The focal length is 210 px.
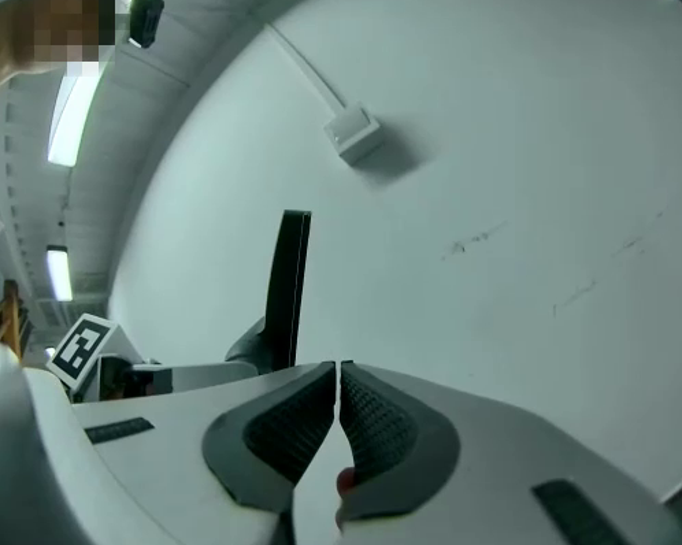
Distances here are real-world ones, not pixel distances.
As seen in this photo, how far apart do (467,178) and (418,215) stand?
0.100 meters

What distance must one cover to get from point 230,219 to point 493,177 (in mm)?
607

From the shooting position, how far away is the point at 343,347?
1.240ft

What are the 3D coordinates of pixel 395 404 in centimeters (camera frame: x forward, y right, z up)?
(6.5, 1.9, -4.6)

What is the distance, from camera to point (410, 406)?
63 millimetres

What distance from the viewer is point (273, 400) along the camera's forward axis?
0.065 m

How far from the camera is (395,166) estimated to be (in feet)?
1.069

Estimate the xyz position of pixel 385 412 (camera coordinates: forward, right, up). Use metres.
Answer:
(0.069, 0.016, -0.052)

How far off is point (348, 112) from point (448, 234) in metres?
0.273

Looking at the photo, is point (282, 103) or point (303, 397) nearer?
point (303, 397)

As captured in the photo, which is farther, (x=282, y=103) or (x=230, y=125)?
(x=230, y=125)

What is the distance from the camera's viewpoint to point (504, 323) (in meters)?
0.261

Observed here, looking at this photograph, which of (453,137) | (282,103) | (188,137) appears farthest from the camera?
(188,137)

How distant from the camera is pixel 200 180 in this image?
2.019 ft

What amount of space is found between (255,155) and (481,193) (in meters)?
0.531

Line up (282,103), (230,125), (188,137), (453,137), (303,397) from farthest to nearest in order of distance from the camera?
1. (188,137)
2. (230,125)
3. (282,103)
4. (453,137)
5. (303,397)

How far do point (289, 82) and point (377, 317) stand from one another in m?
0.636

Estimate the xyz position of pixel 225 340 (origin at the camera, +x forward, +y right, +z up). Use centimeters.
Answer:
(54.5, -33.4, -20.1)

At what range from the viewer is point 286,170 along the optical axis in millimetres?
429

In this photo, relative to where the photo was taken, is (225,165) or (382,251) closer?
(382,251)

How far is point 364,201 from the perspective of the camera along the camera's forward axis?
1.156 feet

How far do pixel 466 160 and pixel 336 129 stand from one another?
23.0 centimetres

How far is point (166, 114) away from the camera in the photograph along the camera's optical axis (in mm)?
910
